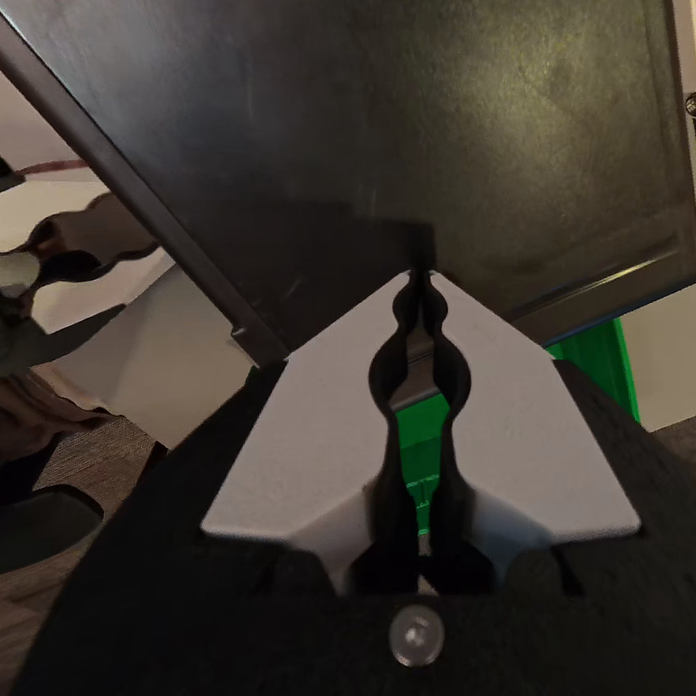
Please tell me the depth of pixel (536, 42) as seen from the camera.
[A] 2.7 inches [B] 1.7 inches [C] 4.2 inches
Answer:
C
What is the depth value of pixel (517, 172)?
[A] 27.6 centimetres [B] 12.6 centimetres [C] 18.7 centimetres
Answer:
B
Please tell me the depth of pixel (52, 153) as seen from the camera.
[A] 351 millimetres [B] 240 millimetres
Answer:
A
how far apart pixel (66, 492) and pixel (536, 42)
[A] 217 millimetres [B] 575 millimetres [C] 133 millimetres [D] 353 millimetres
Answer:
B
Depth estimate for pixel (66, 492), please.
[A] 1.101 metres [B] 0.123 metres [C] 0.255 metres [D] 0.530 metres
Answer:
D
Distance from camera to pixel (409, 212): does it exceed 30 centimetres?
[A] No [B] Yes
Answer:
A
